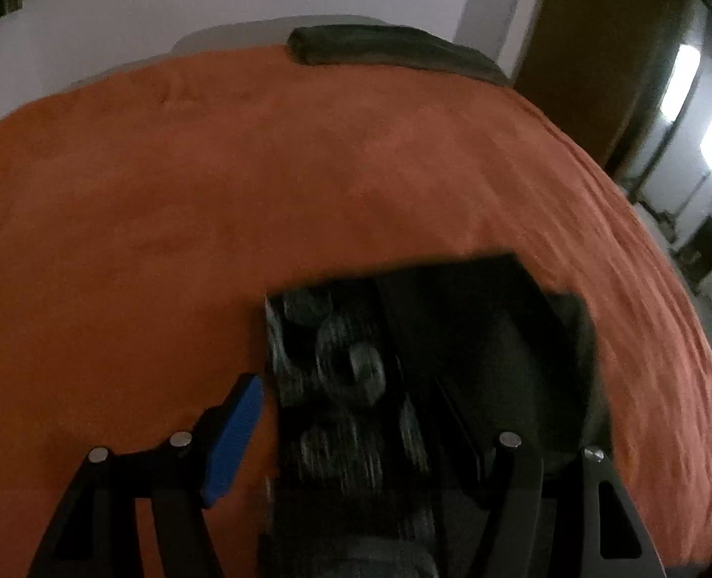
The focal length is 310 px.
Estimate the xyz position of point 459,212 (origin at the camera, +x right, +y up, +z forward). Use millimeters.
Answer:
(109, 80, 306)

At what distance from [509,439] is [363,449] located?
93mm

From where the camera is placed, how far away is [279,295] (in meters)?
0.193

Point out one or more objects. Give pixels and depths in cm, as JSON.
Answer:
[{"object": "folded black garment", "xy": [429, 357], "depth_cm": 17.8}]

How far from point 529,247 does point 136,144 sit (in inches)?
19.98

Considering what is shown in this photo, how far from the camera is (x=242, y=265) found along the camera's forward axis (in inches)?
9.04

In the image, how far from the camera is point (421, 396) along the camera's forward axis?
163 mm

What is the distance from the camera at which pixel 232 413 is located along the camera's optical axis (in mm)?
87

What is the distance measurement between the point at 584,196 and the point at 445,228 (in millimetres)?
330

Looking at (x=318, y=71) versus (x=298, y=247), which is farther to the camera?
(x=318, y=71)

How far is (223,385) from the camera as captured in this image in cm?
17.6

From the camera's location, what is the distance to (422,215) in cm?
29.4

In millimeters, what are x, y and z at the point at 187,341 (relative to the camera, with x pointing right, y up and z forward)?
(-115, -36, 187)

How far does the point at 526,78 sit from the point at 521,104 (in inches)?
21.98

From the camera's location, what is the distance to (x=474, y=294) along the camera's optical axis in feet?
0.677

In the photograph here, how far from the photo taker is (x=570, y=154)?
1.602 ft

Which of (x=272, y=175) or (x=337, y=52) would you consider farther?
(x=337, y=52)

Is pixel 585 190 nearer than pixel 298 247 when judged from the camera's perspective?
No
